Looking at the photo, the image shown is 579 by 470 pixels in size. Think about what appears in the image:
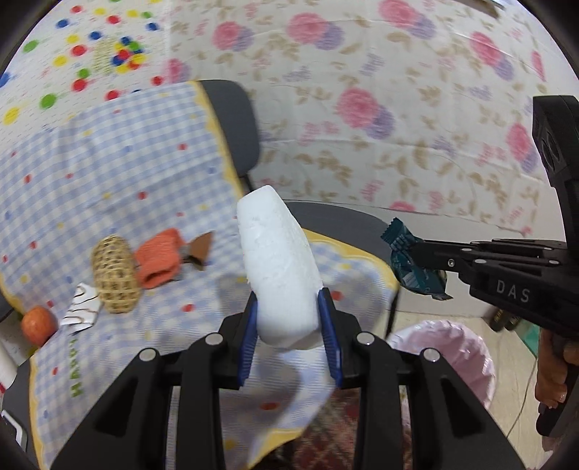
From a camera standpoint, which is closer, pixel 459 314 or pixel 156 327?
pixel 156 327

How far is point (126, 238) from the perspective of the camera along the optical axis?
1.127ft

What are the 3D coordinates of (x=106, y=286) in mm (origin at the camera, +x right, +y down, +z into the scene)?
(-240, 55, 216)

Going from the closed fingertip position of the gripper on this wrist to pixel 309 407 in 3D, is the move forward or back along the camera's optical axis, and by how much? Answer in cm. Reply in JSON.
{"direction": "forward", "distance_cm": 5.3}

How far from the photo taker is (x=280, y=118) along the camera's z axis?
55.3cm

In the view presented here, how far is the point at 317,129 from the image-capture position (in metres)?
0.538

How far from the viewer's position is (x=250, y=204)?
0.479 ft

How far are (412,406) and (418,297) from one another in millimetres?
790

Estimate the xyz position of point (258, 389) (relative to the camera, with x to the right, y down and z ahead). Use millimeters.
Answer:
(-26, 124, 161)

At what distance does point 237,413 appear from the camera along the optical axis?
151 mm

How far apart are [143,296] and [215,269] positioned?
4.75 inches

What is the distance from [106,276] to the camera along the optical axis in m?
0.221

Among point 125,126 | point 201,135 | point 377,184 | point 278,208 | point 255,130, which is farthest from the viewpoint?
point 377,184

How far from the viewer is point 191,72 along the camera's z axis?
53.5 centimetres

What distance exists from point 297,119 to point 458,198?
0.501 metres

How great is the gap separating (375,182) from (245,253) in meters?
0.532

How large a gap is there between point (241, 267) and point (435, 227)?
0.556 meters

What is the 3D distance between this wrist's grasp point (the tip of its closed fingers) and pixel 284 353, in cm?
9.1

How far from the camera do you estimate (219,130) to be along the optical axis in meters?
0.436

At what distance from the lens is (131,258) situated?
28.9 centimetres

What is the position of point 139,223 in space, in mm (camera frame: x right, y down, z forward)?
(-286, -40, 359)

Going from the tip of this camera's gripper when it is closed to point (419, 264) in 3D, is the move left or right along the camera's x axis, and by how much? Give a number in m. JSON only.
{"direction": "right", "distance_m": 0.098}

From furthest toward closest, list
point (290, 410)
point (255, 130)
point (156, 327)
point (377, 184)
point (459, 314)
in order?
point (459, 314)
point (377, 184)
point (255, 130)
point (156, 327)
point (290, 410)

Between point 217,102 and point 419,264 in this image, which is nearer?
point 419,264

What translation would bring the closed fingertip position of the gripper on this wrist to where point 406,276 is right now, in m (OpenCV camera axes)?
(0.093, -0.009, 0.029)

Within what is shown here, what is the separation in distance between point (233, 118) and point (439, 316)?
3.138 ft

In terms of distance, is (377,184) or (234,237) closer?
(234,237)
